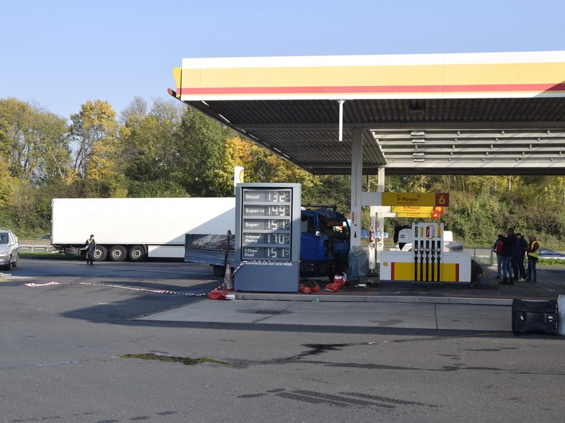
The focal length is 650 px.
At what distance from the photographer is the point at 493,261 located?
36.4 meters

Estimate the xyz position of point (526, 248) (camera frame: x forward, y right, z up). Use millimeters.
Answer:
(22004, 8220, -1255)

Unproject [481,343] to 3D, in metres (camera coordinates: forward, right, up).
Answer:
(10.04, 3.07, -2.04)

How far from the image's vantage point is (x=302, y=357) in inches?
350

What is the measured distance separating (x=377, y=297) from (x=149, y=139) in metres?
52.9

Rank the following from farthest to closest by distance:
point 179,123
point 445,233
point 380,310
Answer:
point 179,123, point 445,233, point 380,310

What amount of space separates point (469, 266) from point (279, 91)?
721 cm

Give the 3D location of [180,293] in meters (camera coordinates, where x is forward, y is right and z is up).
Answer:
(18.21, -2.86, -2.28)

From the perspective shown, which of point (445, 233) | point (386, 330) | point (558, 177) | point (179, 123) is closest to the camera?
point (386, 330)

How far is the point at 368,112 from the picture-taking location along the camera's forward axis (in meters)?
19.1

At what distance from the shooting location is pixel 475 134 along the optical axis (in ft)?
75.6

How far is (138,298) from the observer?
16.9 metres

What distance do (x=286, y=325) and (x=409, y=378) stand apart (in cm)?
463

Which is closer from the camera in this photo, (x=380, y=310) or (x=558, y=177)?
(x=380, y=310)

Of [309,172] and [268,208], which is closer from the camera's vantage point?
[268,208]

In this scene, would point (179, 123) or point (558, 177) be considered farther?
point (179, 123)

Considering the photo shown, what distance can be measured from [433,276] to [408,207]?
14.3ft

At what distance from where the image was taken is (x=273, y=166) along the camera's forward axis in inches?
1895

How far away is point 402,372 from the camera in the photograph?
7.96m

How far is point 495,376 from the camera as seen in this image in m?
7.70

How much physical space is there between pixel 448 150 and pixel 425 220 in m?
22.2

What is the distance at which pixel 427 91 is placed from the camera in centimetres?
1647

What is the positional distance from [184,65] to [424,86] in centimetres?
628
